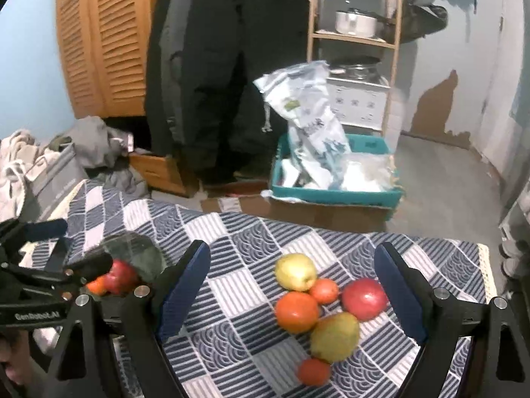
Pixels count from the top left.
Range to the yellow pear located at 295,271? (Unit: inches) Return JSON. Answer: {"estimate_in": 12.9}
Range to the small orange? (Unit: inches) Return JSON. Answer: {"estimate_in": 12.9}
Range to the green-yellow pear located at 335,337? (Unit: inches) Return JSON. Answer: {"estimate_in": 10.1}
